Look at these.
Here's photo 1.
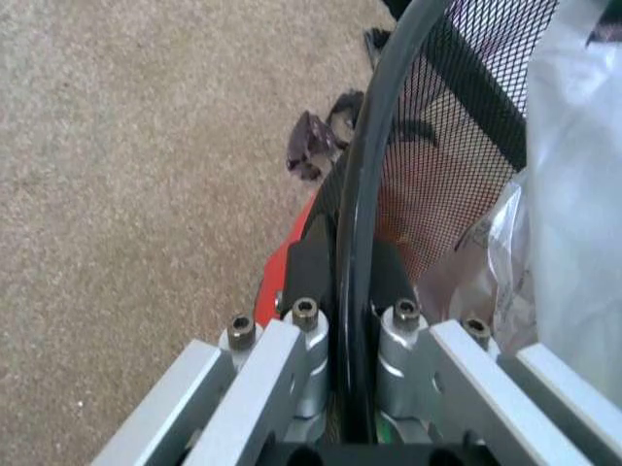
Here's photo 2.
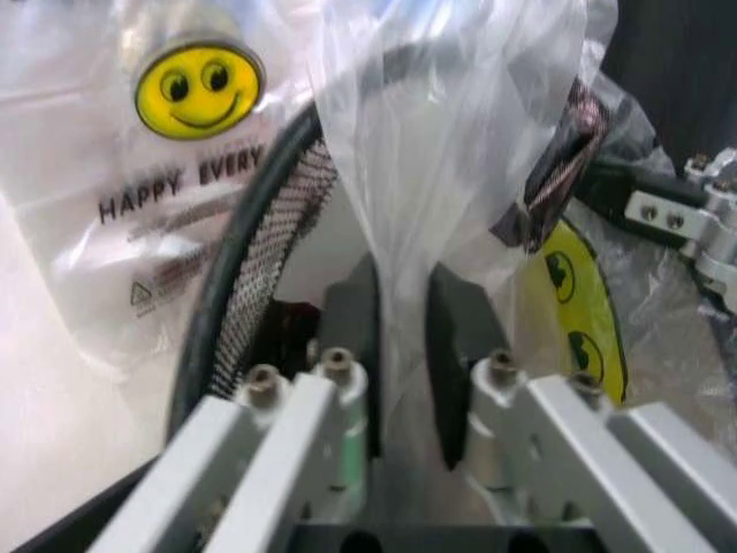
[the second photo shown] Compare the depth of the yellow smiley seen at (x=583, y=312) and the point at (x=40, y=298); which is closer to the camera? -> The yellow smiley seen at (x=583, y=312).
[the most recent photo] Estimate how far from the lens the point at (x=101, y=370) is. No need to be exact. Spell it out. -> Fourteen inches.
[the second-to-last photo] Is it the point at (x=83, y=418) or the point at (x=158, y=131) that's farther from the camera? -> The point at (x=158, y=131).
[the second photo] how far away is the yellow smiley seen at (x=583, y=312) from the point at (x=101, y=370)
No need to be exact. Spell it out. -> Sixteen inches.
